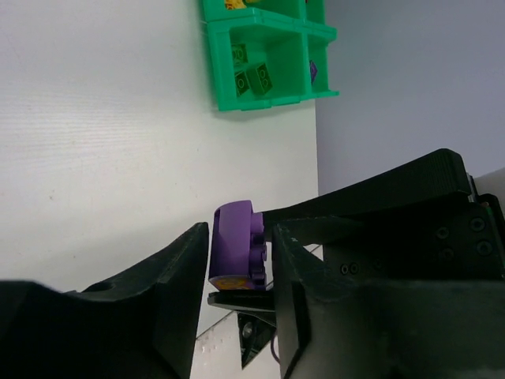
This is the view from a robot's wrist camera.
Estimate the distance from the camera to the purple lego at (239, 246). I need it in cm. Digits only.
12.2

